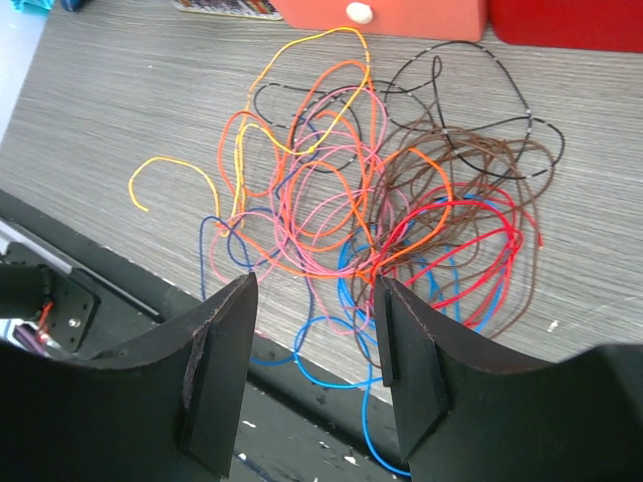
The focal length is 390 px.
Measured sideways from the fingers, the position of the orange bin at (x=427, y=19) is 8.0 centimeters right.
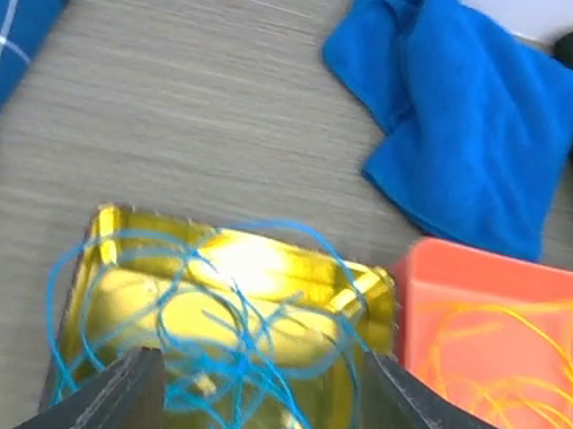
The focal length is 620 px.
Measured sideways from the fingers, the position of the orange bin at (x=529, y=344) is 17.6 centimeters right.
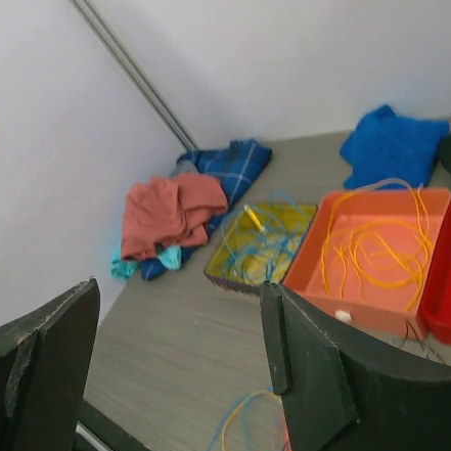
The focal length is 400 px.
Measured sideways from the fingers, the position of the orange bin at (x=375, y=307) is 22.5 centimeters right.
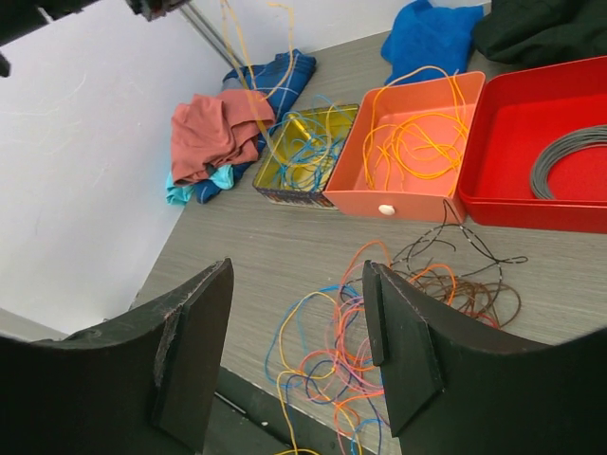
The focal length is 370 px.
Measured sideways from the fingers, the position of the orange bin at (x=408, y=196) is 12.5 centimeters right.
